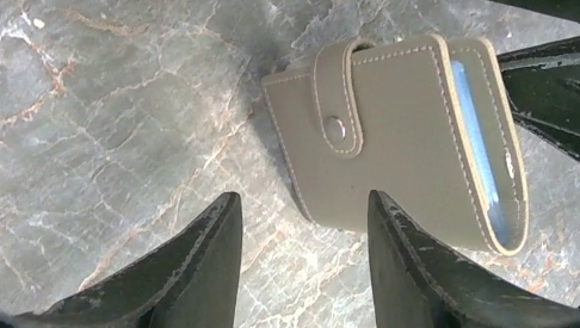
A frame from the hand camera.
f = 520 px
What is the depth value of point (446, 159)? Use centimetres. Just the number.
16.0
Depth-wise, point (314, 48) or point (437, 118): which comes first?
point (437, 118)
How much farther from the viewer is point (259, 179) than point (513, 221)? Use centimetres. Just the number.
7.5
How far back from the lens is point (399, 288)? Use centimetres. Just the number.
9.3
